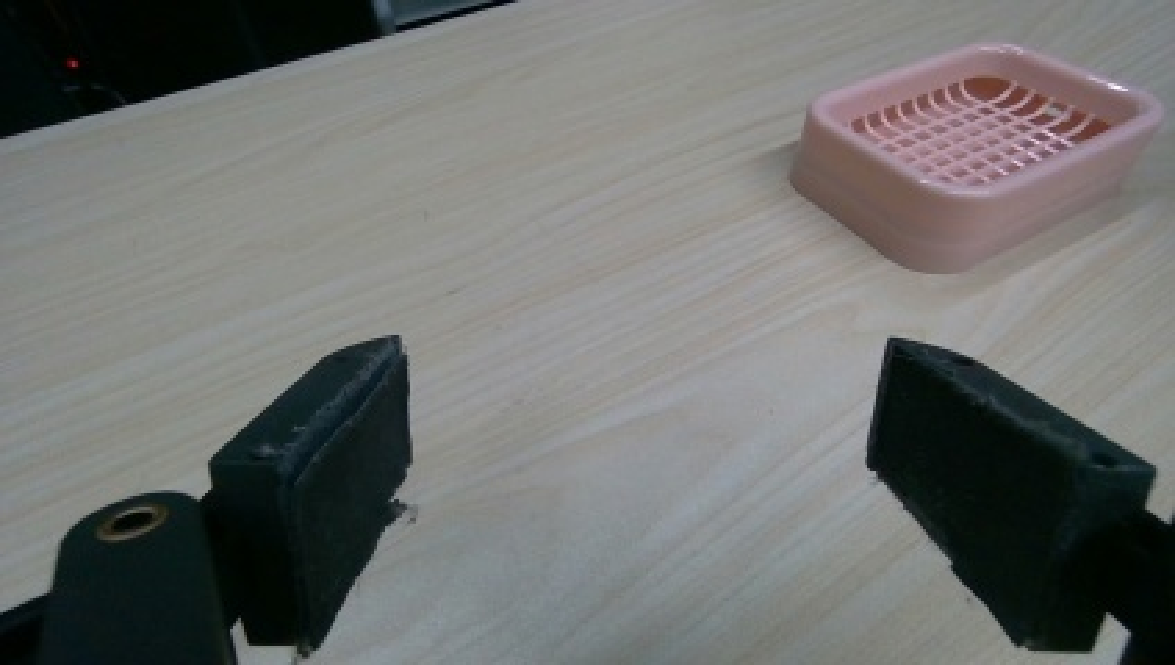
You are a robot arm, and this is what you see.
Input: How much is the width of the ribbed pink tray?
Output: 0.130 metres
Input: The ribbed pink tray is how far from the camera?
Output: 0.248 metres
